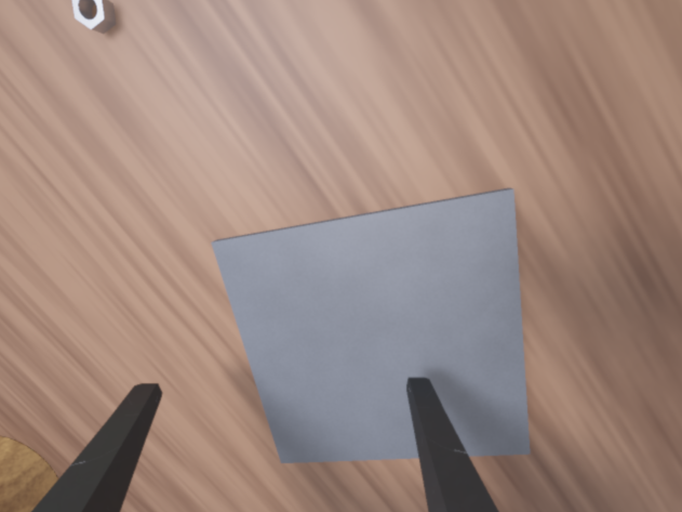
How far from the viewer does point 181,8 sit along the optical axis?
10.3cm

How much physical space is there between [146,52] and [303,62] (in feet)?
0.167

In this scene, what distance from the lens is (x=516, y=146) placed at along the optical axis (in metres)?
0.101

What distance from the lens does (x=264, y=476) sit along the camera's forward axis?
157 mm

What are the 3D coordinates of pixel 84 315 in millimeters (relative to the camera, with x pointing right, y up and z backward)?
(-108, -25, -143)

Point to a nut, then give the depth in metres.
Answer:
(87, 15), 0.105 metres

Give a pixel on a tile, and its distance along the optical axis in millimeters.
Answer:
(384, 327), 121 millimeters

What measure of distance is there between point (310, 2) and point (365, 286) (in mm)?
87

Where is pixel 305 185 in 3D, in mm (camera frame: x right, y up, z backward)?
(-12, 23, -114)

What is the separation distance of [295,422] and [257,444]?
0.027 metres

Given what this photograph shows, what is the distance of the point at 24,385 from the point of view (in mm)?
161

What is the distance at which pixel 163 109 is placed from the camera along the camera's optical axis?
11.3 centimetres

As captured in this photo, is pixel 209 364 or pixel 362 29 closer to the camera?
pixel 362 29

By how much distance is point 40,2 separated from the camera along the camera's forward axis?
0.108 metres

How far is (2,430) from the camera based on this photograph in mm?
173

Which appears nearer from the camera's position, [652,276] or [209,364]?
[652,276]

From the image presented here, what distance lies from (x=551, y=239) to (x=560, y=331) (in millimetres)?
33

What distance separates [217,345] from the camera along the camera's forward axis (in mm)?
139

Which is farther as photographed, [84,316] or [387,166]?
[84,316]
